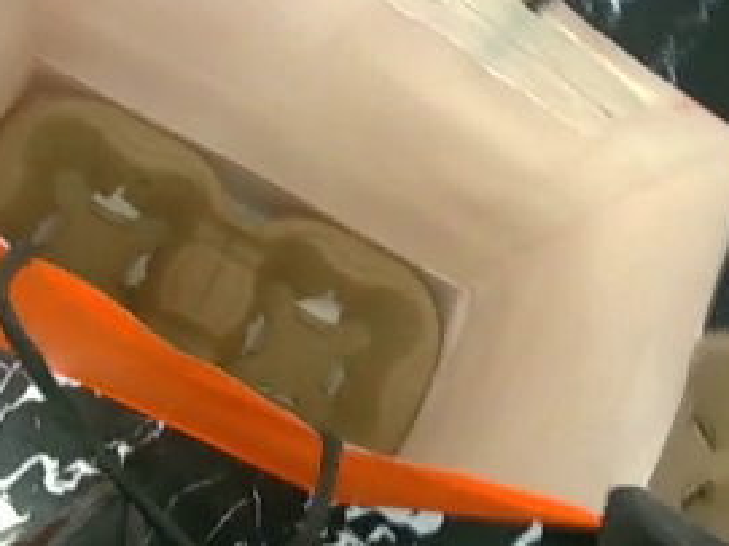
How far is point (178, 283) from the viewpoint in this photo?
47.0 cm

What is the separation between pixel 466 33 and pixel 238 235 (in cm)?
20.0

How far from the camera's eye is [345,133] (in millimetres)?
393

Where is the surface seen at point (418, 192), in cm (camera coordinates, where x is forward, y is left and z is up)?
(41.3, -2.1, 3.1)

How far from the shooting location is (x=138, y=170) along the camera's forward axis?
0.47 metres

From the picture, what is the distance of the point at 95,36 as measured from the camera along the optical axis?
405mm

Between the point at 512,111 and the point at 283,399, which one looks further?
the point at 283,399

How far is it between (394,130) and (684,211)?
0.12 meters

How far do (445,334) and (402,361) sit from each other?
0.02 m

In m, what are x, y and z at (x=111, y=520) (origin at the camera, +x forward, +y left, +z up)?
(0.127, 0.031, -0.030)

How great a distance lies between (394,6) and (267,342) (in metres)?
0.21

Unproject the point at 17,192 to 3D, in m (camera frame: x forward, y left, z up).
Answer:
(0.455, 0.148, 0.034)

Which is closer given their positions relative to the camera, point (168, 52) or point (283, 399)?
point (168, 52)

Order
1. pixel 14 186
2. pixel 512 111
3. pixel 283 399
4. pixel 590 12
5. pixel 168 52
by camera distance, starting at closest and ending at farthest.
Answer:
pixel 512 111 → pixel 168 52 → pixel 14 186 → pixel 283 399 → pixel 590 12

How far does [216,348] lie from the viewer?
468 millimetres

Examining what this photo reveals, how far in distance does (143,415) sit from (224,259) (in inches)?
3.20

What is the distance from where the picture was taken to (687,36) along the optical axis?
1.981ft

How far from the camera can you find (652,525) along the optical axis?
4.63 inches

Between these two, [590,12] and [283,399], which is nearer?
[283,399]

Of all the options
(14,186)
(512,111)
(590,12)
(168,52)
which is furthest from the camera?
(590,12)

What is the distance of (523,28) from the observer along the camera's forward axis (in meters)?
0.29

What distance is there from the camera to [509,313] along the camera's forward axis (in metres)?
0.42

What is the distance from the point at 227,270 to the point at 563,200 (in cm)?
16.9
